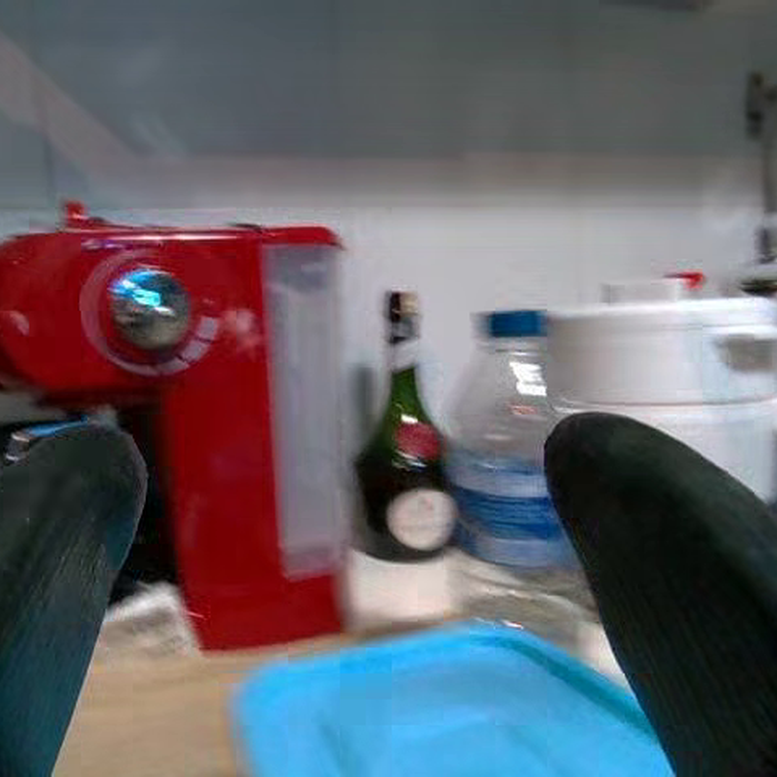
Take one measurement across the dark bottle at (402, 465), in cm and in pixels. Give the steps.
Physical size ~ 23.4 cm
Opposite edges: (390, 293), (410, 560)
Size in the image = sqrt((410 - 390)**2 + (560 - 293)**2) = 268 px
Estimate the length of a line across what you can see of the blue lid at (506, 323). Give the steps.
Physical size ~ 2.6 cm
Opposite edges: (483, 324), (543, 322)
Size in the image = sqrt((543 - 483)**2 + (324 - 322)**2) = 60 px
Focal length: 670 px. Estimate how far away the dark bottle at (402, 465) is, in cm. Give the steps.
Distance = focal length * physical size / size in the image = 670 * 23.4 / 268 = 58.5 cm
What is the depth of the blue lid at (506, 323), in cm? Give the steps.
Distance = focal length * physical size / size in the image = 670 * 2.6 / 60 = 29.0 cm
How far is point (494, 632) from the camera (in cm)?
26.3
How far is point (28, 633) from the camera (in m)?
0.06
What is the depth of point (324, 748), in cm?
20.4
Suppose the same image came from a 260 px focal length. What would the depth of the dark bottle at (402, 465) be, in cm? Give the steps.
Distance = focal length * physical size / size in the image = 260 * 23.4 / 268 = 22.7 cm
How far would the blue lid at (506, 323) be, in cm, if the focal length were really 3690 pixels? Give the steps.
Distance = focal length * physical size / size in the image = 3690 * 2.6 / 60 = 159.9 cm
